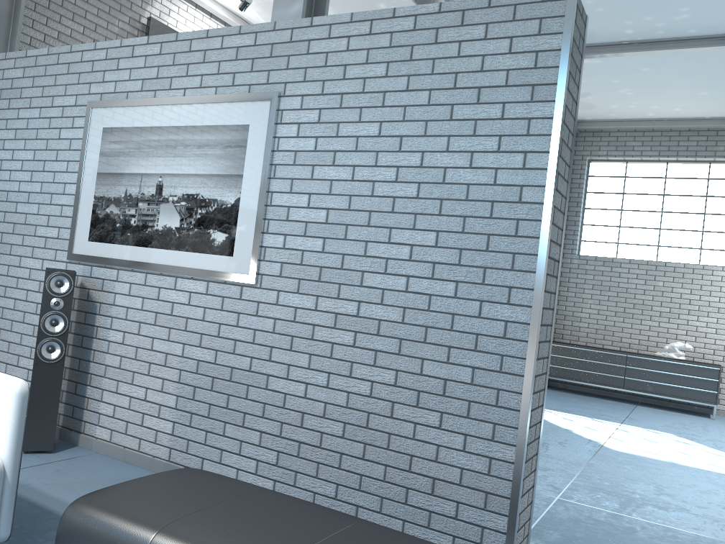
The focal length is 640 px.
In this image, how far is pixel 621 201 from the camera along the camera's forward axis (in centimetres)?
956

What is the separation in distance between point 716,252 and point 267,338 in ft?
25.9

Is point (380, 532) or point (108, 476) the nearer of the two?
point (380, 532)

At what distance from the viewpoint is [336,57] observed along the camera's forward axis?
3185 mm

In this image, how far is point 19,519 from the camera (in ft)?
8.89

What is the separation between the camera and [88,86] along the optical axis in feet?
13.3

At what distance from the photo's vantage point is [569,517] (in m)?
3.62

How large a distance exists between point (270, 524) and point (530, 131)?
1845mm

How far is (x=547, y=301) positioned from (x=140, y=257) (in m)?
2.31

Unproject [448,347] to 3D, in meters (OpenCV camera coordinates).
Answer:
(0.38, 0.33, 2.79)

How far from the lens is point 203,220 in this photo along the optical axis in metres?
3.50

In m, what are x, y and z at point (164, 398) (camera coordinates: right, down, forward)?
(-1.10, 0.70, 3.56)

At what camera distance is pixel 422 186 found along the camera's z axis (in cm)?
291

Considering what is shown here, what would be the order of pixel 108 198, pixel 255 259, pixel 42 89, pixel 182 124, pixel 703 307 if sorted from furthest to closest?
pixel 703 307 > pixel 42 89 > pixel 108 198 > pixel 182 124 > pixel 255 259

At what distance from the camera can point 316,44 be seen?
10.7 ft

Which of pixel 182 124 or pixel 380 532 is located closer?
pixel 380 532

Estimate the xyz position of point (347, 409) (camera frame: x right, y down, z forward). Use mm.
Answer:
(-73, 646, 3007)

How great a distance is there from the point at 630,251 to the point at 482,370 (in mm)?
7611

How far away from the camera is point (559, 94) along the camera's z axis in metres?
2.64

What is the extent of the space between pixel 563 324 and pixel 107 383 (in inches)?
292

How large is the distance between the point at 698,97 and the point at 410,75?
6505 mm

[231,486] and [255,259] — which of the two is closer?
[231,486]

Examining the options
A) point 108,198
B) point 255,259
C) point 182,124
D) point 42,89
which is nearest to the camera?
point 255,259
